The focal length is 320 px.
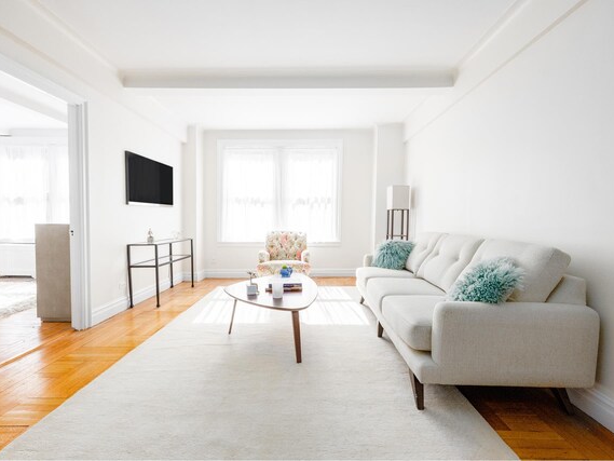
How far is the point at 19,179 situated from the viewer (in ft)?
18.3

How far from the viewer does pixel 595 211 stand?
1.74 metres

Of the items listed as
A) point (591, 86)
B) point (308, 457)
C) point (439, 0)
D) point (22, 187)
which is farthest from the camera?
point (22, 187)

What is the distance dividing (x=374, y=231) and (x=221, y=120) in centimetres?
304

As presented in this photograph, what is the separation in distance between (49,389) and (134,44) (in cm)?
284

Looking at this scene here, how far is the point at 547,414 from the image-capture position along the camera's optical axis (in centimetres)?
175

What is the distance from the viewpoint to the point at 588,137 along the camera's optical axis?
1.79m

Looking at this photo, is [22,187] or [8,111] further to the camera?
[22,187]

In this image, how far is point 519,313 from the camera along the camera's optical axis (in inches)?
65.3

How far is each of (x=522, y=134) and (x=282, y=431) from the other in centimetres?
253

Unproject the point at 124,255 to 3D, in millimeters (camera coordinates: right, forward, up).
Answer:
(-2102, 3705, -286)

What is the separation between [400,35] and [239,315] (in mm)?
3068

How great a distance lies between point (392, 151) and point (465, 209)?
234 cm

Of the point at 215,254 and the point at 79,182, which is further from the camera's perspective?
the point at 215,254

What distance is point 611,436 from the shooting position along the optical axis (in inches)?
62.1

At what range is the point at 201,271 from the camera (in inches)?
216

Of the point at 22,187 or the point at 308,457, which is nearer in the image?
the point at 308,457

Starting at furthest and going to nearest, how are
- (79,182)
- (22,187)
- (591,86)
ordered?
(22,187) → (79,182) → (591,86)

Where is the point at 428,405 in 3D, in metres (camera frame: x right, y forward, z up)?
(0.69, 1.80, -0.98)

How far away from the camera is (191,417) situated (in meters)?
1.69

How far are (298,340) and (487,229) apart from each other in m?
1.91

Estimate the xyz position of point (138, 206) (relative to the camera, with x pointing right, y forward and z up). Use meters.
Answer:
(-2.09, 3.98, 0.29)

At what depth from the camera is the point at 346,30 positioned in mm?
2675
